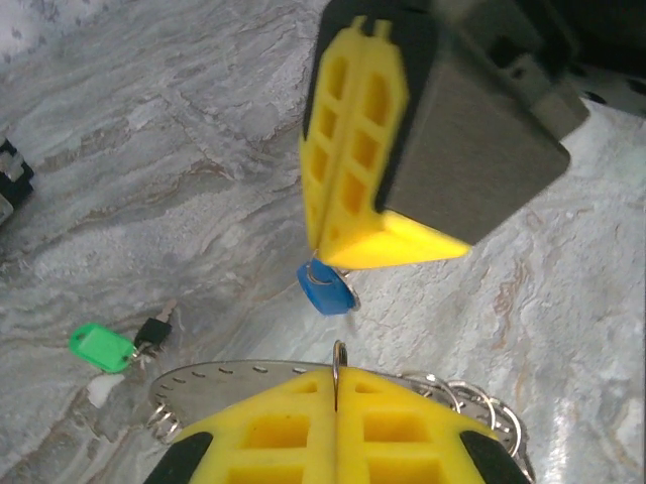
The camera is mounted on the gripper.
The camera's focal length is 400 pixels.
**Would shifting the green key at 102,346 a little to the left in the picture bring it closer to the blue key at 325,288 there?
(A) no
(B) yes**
A

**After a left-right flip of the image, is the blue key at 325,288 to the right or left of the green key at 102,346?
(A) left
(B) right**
A

